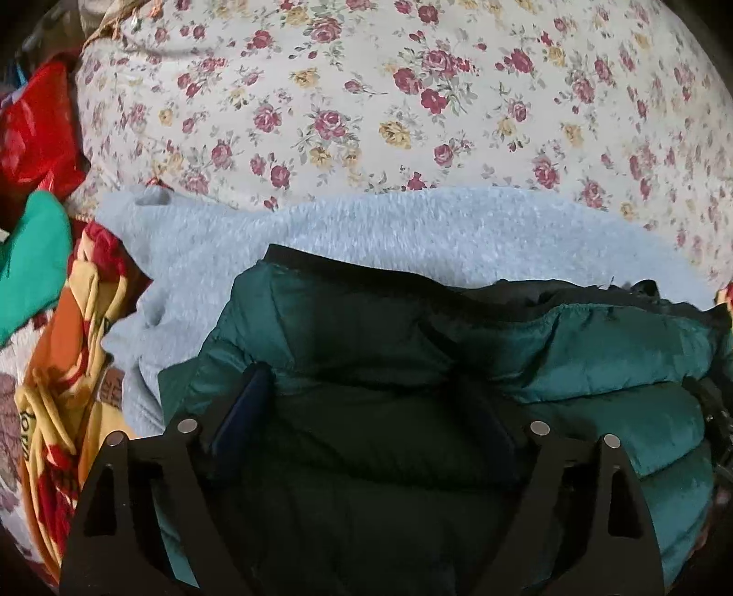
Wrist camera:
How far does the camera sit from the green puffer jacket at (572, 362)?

roughly 9 cm

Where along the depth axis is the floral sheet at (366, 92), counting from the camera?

roughly 20 cm

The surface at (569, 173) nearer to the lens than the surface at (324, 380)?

no

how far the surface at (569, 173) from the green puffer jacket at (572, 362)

roughly 21 cm

